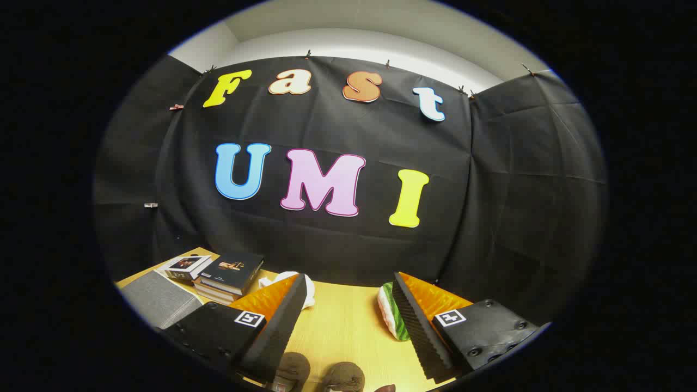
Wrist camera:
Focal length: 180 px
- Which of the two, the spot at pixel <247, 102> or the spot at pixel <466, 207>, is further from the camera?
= spot at pixel <466, 207>
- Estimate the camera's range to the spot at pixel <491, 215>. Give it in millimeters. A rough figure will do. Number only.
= 754
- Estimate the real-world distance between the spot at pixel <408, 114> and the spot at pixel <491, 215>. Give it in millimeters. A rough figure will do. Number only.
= 781
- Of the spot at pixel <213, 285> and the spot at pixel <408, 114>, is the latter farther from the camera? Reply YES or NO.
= YES.
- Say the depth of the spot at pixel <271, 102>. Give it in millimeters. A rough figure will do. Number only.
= 732
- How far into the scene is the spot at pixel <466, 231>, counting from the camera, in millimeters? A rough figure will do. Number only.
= 881
